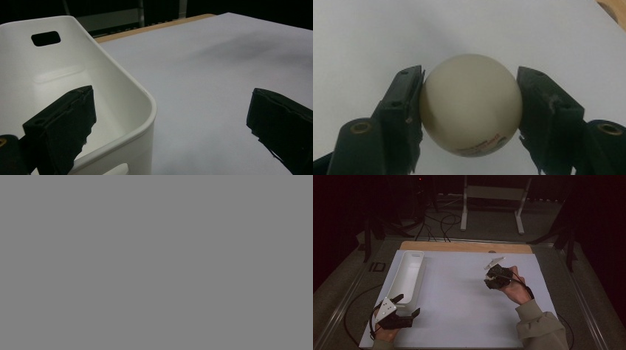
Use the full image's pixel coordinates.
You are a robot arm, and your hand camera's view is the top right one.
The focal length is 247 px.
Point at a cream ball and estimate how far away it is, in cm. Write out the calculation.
Pixel: (469, 105)
Edge pixels: (471, 54), (471, 156)
Apparent size = 156 - 54 = 102 px
Actual size ≈ 3.2 cm
Distance = focal length × actual size / apparent size = 247 × 3.2 / 102 = 7.7 cm
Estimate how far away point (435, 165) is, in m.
0.216
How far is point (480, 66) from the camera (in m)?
0.079
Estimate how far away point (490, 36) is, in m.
0.265
